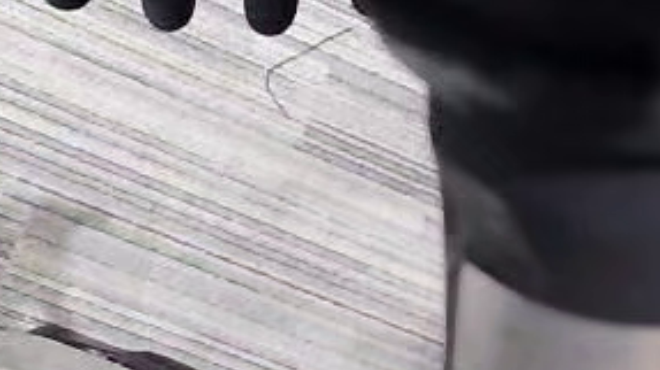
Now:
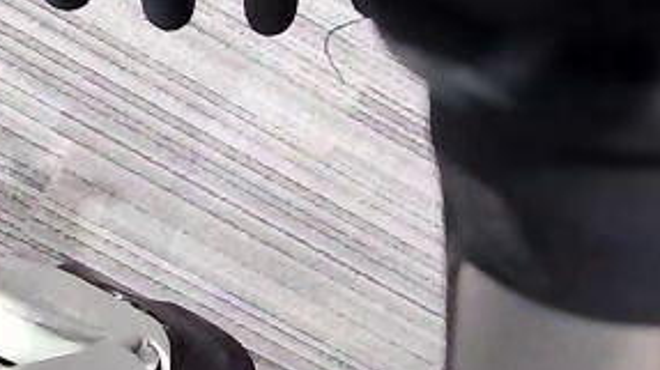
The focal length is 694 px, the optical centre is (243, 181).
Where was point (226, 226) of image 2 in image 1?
[191, 270]
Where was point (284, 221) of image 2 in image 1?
[246, 258]
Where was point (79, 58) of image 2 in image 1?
[30, 125]
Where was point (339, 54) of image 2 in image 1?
[281, 91]
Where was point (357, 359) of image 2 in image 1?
out of view
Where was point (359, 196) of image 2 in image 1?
[316, 225]
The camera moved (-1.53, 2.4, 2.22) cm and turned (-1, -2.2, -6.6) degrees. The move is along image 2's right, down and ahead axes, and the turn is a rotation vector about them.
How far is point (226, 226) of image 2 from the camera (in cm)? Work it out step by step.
Same point in image 1: (191, 270)
Lens distortion: small
With the camera's turn undone = (191, 270) rotated by (1, 2.2, 6.6) degrees = (209, 253)
Disparity in y = 253 - 226 = 27 px
Pixels from centre = 253 - 181 = 72 px
Depth = (focal length × move down - pixels from centre × move ahead) / disparity = (694 × 2.4 - 72 × 2.22) / 27 = (1665.6 - 159.84) / 27 = 1505.76 / 27 = 55.8 cm
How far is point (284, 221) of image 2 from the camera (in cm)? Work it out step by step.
Same point in image 1: (246, 258)
Lens distortion: small
With the camera's turn undone = (246, 258) rotated by (1, 2.2, 6.6) degrees = (264, 247)
Disparity in y = 247 - 221 = 26 px
Pixels from centre = 247 - 181 = 66 px
Depth = (focal length × move down - pixels from centre × move ahead) / disparity = (694 × 2.4 - 66 × 2.22) / 26 = (1665.6 - 146.52) / 26 = 1519.08 / 26 = 58.4 cm
